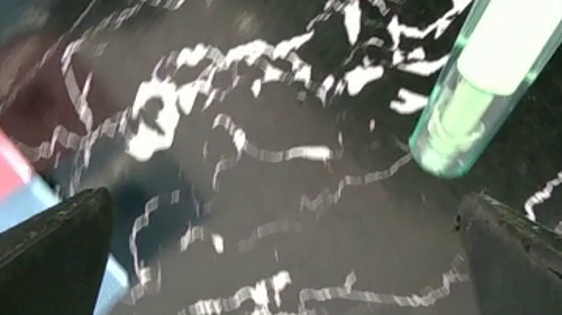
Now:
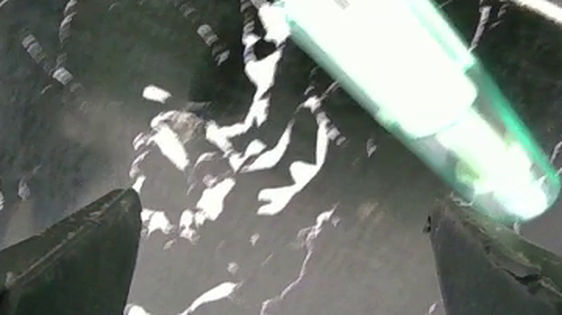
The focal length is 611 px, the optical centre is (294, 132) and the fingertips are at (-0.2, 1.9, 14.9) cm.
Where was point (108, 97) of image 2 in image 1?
out of view
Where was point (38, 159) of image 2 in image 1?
out of view
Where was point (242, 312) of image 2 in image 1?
[327, 178]
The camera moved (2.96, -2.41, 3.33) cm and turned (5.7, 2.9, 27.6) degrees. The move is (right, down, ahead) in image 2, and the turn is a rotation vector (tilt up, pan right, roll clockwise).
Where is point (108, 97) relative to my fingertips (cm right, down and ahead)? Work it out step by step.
Match in image 1: out of view, so can't triangulate
Depth by eye: about 16.8 cm
Right of the camera = (x - centre x) * depth / focal length = (108 - 294) * 16.8 / 611 = -5.1 cm
Down from the camera = (y - centre y) * depth / focal length = (97 - 132) * 16.8 / 611 = -1.0 cm
From the fingertips = (right, down, depth) - fingertips = (-5.1, -1.0, 16.8) - (-0.2, 1.9, 14.9) = (-4.9, -2.9, 1.9) cm
Is that point where the fingertips would close? no
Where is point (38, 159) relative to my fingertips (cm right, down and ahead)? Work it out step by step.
Match in image 1: out of view, so can't triangulate
Depth by eye: about 18.3 cm
Right of the camera = (x - centre x) * depth / focal length = (38 - 294) * 18.3 / 611 = -7.7 cm
Down from the camera = (y - centre y) * depth / focal length = (159 - 132) * 18.3 / 611 = 0.8 cm
From the fingertips = (right, down, depth) - fingertips = (-7.7, 0.8, 18.3) - (-0.2, 1.9, 14.9) = (-7.5, -1.1, 3.4) cm
Is that point where the fingertips would close? no
